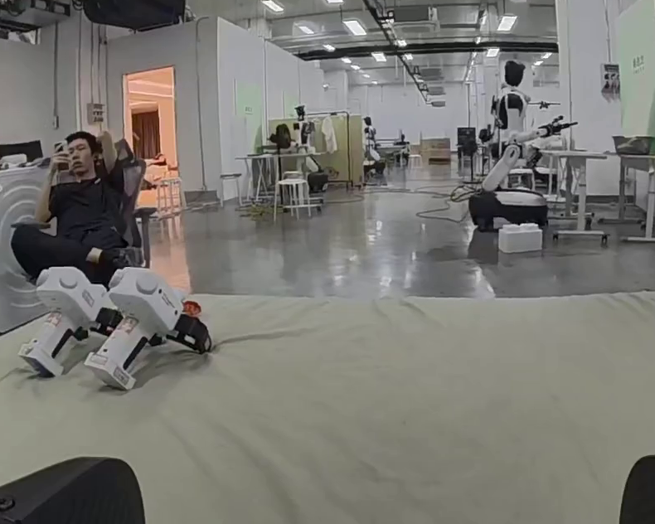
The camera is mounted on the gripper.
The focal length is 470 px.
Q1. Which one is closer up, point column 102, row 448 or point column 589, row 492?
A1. point column 589, row 492

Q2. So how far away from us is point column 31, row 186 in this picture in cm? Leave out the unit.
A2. 223

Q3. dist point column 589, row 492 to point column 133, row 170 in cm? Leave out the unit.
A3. 246

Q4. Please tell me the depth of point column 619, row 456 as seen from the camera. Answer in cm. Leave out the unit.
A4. 43

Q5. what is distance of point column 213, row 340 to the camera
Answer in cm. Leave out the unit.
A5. 88

